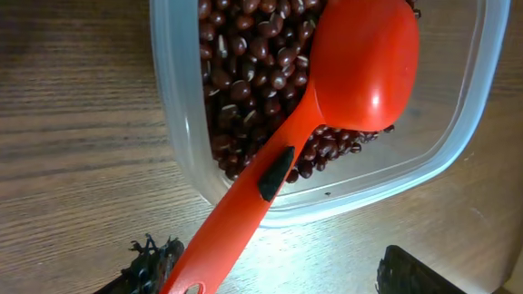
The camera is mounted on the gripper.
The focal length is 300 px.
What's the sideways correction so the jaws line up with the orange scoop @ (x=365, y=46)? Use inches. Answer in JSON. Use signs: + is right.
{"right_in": 1.1}
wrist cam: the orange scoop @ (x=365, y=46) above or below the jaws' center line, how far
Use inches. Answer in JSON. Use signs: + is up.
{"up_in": 2.4}
